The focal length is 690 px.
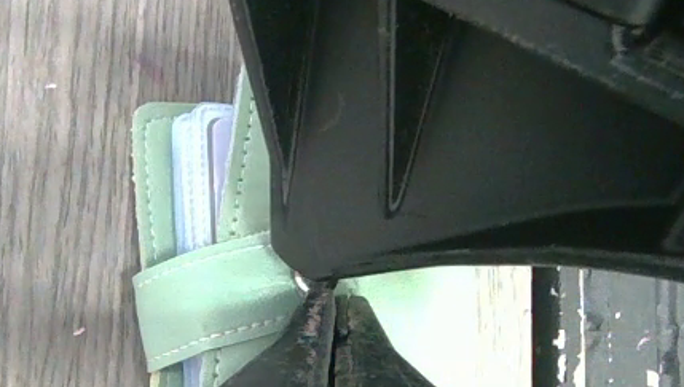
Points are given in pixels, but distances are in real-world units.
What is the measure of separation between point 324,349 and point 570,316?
12.5 centimetres

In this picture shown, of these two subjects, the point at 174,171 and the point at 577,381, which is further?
the point at 577,381

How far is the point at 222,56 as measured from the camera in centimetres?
17.5

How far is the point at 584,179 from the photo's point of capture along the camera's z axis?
0.087 m

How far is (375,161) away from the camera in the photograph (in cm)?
11.0

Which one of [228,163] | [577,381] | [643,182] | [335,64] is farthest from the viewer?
[577,381]

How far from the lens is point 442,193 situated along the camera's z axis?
105 mm

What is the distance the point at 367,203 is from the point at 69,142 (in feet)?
0.265

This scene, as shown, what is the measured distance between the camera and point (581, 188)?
0.290ft

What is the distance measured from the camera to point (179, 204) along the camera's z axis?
0.159m

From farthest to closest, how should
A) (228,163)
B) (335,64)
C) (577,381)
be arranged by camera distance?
(577,381) → (228,163) → (335,64)

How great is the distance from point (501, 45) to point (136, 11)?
11.0cm

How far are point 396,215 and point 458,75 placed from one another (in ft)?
0.094

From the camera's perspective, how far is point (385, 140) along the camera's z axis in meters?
0.101

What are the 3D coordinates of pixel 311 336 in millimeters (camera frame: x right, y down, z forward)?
(-5, 23, 110)

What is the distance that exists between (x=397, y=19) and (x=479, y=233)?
35 millimetres

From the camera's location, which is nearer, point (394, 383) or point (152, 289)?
point (394, 383)

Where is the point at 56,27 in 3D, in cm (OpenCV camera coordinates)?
(-6.6, -3.8, 16.1)

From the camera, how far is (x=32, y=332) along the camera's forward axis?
0.493ft

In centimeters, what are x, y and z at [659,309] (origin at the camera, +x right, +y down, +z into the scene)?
(10.2, 3.7, 21.9)

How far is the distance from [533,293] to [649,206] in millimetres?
127

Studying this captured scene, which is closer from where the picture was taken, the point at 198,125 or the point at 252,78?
the point at 252,78

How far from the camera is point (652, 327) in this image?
21.6 cm
